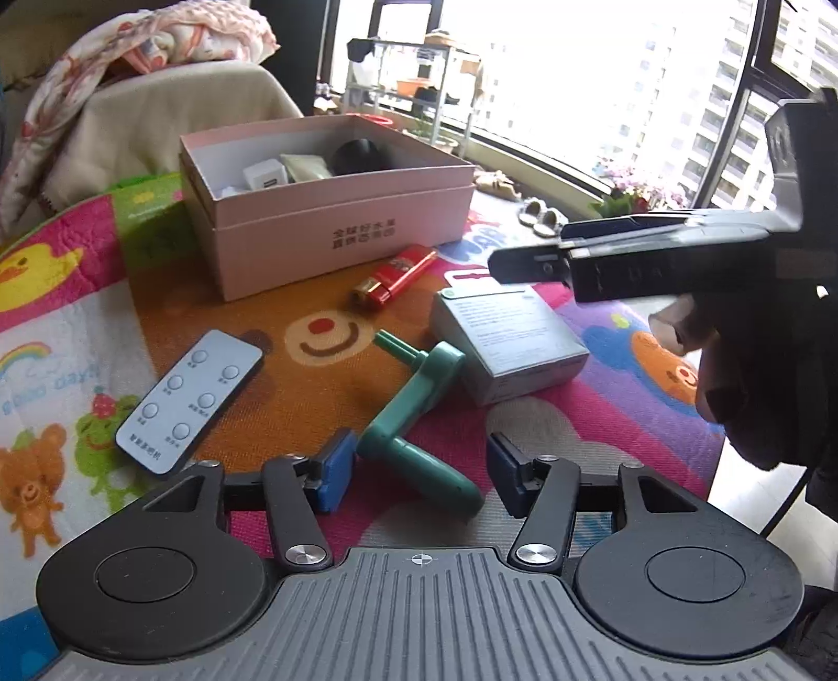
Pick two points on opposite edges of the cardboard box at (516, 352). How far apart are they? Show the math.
Actual span ≈ 6.9 cm
Edges: (476, 286), (539, 389)
Span in pixels = √((539 - 476)² + (389 - 286)²) = 121 px
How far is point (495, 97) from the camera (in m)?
2.116
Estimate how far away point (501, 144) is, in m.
2.048
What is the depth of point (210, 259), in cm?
22.3
